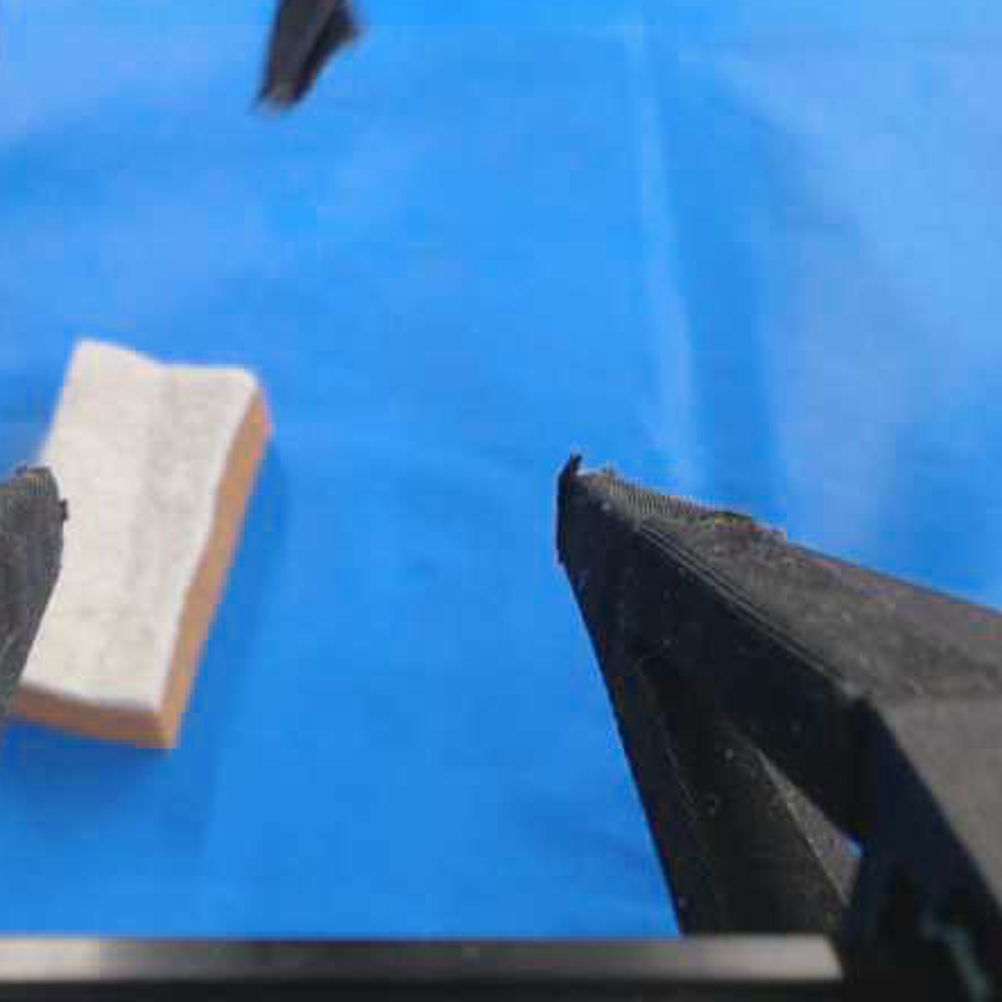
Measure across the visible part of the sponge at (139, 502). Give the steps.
Real size ≈ 10.4 cm
Edge pixels: (82, 733), (174, 364)
Size in the image = √((174 - 82)² + (733 - 364)²) = 380 px
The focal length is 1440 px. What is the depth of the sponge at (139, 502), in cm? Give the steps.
Depth = focal length · real size / size in the image = 1440 · 10.4 / 380 = 39.4 cm
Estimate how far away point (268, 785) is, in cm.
37.0
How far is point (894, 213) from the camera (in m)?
0.454
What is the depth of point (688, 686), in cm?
13.7
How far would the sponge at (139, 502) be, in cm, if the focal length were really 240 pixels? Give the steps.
Depth = focal length · real size / size in the image = 240 · 10.4 / 380 = 6.6 cm
